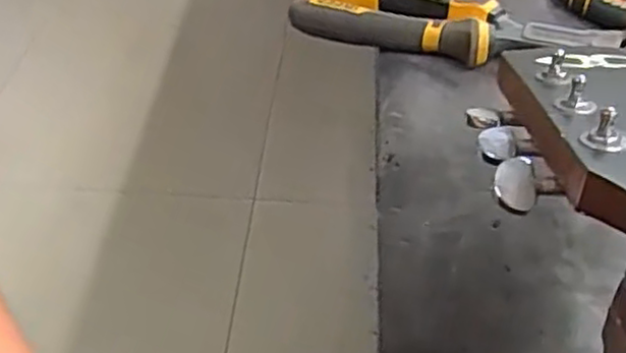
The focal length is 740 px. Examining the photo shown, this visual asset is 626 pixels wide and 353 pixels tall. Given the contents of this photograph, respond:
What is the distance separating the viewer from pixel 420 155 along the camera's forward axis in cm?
38.4

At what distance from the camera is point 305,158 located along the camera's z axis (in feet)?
6.174

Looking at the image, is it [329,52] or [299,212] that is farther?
[329,52]

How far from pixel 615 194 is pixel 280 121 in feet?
5.693

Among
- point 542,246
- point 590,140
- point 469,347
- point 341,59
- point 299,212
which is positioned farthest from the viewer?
point 341,59

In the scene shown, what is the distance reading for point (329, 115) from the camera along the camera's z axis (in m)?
1.805

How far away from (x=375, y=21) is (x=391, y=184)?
0.401 feet

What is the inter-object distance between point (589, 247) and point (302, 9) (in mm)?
236

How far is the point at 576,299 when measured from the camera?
1.021 ft

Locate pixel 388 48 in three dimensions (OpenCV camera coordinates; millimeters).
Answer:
(47, -79, 458)

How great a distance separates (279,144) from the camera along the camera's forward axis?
1.948 metres

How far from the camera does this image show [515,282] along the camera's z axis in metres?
0.320

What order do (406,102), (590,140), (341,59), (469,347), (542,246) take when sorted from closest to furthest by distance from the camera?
(590,140), (469,347), (542,246), (406,102), (341,59)

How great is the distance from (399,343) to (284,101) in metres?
1.644

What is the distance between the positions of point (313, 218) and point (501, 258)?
113.7 cm

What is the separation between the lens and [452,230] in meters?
0.342

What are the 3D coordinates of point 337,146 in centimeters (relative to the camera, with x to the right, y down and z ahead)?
(6.1, -7.1, 179.3)

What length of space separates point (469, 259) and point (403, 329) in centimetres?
5.0

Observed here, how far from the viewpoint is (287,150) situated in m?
1.929

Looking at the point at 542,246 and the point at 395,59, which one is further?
the point at 395,59

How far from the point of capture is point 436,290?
0.318 metres

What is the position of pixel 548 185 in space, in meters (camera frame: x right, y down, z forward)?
(0.083, 0.003, 0.256)

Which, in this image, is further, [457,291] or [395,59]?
[395,59]
